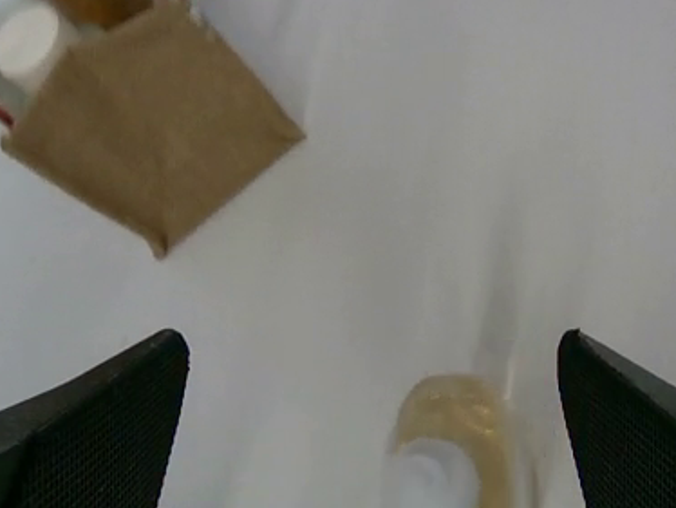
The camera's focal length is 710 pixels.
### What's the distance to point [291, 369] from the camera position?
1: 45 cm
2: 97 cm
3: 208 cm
1

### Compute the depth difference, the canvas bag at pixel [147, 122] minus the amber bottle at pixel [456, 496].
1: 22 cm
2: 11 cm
1

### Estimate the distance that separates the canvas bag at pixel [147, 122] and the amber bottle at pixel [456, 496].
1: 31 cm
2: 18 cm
1

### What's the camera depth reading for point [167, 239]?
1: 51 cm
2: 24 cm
1

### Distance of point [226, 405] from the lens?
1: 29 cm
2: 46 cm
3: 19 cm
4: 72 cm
2

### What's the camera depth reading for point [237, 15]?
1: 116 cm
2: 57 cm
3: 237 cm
2

